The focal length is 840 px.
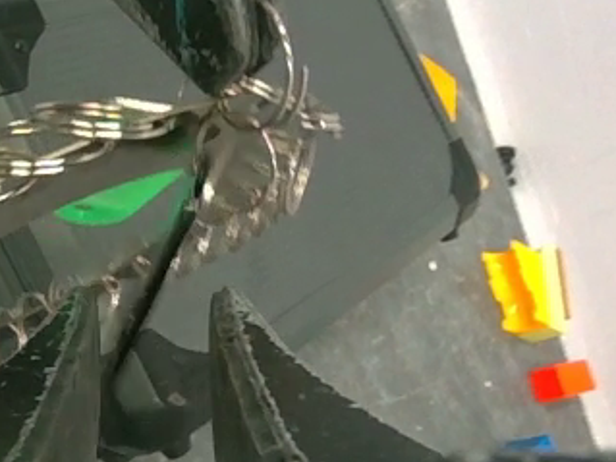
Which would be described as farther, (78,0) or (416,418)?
(416,418)

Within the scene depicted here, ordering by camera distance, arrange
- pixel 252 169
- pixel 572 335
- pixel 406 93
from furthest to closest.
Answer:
pixel 572 335 > pixel 406 93 > pixel 252 169

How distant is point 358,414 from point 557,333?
65.7 cm

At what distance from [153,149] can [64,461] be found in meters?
0.06

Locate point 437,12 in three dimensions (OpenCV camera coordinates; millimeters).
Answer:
(122, -214, 844)

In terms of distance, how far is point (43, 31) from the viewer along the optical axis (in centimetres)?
35.0

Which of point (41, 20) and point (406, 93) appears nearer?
point (41, 20)

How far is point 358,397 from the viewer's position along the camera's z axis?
1.854 ft

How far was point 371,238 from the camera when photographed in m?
0.47

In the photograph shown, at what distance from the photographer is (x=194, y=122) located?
0.14 meters

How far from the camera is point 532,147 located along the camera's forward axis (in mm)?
830

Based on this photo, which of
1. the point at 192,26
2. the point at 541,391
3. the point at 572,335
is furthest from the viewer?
the point at 572,335

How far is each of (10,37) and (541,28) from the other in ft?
2.00

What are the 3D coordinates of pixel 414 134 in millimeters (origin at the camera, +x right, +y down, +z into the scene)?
(63, -60, 535)

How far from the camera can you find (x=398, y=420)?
585 mm

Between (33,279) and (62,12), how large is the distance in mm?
121

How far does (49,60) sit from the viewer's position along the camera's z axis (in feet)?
1.14

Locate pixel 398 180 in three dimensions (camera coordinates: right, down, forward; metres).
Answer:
(0.051, -0.030, 0.508)

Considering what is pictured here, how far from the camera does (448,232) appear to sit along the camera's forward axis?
0.57 metres

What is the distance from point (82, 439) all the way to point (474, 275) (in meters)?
0.63

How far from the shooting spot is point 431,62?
71.9 centimetres

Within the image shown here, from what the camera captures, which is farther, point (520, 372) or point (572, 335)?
point (572, 335)

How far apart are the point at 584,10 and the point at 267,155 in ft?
2.36
